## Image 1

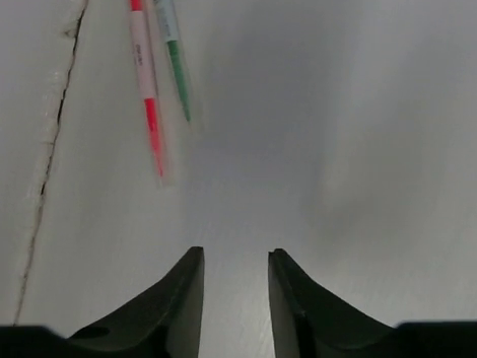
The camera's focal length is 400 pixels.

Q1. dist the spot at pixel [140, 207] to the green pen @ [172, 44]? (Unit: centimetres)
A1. ~9.6 centimeters

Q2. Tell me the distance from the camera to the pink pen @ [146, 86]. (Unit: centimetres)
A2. ~23.3 centimeters

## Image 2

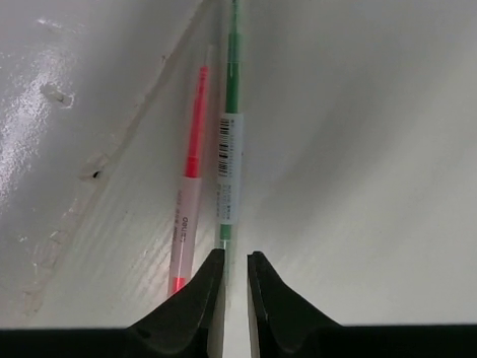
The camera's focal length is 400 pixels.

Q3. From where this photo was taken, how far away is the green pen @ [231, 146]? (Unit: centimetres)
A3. ~16.8 centimeters

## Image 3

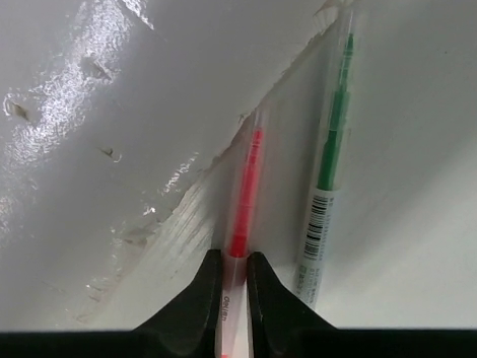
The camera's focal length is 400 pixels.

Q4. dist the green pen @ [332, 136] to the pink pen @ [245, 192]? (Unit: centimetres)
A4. ~3.3 centimeters

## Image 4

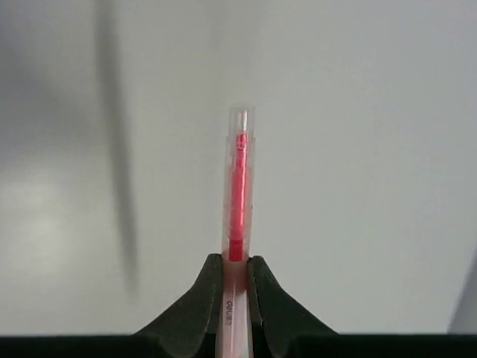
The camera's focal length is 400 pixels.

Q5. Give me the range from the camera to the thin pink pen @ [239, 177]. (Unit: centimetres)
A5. ~12.7 centimeters

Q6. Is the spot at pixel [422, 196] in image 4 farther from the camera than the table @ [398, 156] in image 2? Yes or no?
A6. Yes

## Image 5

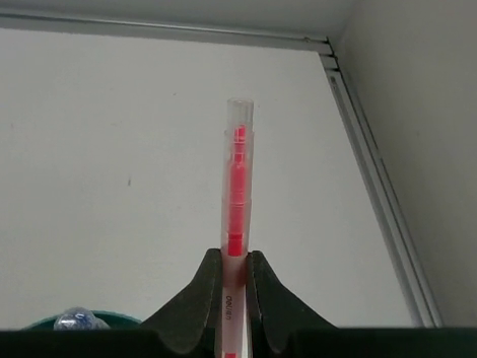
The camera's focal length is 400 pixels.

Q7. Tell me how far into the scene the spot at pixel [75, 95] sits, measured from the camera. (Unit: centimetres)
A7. ~45.1 centimeters

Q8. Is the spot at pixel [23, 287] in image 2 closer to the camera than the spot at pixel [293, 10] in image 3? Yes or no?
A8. No

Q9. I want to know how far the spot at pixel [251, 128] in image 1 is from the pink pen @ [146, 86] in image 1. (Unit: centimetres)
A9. ~6.5 centimeters

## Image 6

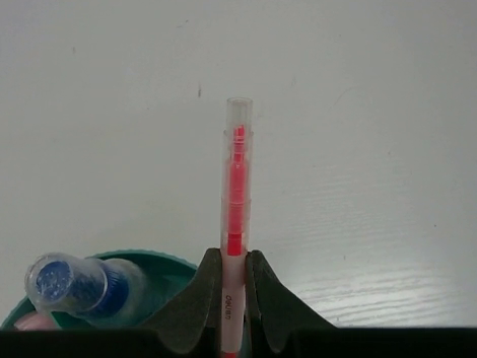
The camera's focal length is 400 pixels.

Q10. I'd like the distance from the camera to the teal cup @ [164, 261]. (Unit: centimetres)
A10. ~20.1 centimeters

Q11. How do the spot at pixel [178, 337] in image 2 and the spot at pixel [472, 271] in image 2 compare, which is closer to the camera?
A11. The spot at pixel [178, 337] in image 2

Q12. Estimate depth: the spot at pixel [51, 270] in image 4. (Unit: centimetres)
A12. ~21.1 centimeters

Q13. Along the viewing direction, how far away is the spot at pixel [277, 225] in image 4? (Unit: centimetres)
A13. ~30.1 centimeters

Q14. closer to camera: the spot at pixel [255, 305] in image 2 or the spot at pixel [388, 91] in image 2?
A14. The spot at pixel [255, 305] in image 2

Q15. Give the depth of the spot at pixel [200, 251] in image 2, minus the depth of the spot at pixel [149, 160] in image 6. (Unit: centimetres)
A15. -14.1 centimeters

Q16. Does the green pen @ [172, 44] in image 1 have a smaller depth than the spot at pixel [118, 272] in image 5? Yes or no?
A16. Yes

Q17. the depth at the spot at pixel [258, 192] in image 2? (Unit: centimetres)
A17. ~17.8 centimeters

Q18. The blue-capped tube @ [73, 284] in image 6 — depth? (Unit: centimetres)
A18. ~13.3 centimeters

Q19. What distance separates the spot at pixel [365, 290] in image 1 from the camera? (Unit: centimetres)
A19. ~23.2 centimeters

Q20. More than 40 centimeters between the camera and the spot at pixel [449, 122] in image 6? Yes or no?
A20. No

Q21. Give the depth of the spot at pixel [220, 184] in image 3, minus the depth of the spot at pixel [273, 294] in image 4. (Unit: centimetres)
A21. 3.3 centimeters

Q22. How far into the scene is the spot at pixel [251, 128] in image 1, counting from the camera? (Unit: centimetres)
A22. ~23.2 centimeters

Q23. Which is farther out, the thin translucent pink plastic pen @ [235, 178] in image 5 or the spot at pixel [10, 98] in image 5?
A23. The spot at pixel [10, 98] in image 5

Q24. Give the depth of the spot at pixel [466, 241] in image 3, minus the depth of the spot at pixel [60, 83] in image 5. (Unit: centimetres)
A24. -32.1 centimeters

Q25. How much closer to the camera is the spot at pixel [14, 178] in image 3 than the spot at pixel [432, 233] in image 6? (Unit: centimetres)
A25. 14.1 centimeters

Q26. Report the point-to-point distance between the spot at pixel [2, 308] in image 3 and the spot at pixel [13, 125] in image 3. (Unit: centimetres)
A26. ~8.0 centimeters

